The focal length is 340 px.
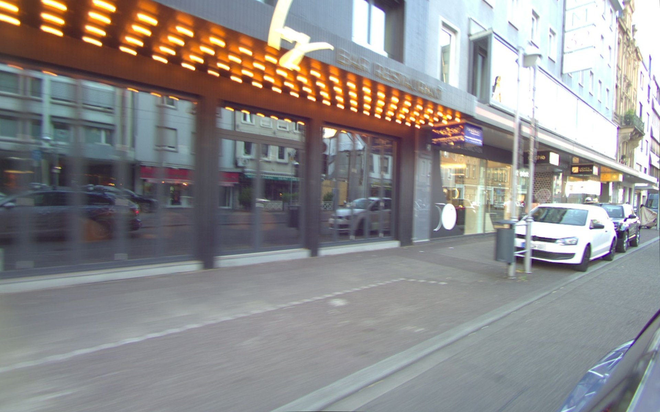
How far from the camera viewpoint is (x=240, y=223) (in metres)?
7.65

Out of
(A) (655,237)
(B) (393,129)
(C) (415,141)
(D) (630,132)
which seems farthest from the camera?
(D) (630,132)

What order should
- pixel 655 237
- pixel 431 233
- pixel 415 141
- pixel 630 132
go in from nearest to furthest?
pixel 415 141 < pixel 431 233 < pixel 655 237 < pixel 630 132

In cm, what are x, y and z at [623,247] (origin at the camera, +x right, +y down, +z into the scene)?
(936, 136, 1071)

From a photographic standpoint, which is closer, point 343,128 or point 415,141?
point 343,128

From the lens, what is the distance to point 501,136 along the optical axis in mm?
11637

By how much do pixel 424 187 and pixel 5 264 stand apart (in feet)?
30.9

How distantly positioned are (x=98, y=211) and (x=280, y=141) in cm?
669

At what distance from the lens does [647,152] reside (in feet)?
127

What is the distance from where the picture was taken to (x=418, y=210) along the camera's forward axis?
10.2 meters

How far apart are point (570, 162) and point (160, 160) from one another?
19378mm

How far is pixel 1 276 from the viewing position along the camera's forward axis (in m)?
4.50

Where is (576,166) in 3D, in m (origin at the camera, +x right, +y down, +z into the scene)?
(13.70, -1.88, 18.67)

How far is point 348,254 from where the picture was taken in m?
7.97

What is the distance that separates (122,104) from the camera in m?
5.35

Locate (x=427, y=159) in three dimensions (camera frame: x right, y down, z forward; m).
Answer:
(3.10, -1.26, 10.41)

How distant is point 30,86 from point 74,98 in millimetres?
596

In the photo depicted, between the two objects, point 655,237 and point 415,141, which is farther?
point 655,237

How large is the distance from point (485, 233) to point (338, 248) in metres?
7.69

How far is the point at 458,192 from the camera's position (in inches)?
895

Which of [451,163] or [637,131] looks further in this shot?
[637,131]

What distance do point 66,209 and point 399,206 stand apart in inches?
360

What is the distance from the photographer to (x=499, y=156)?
1361 centimetres
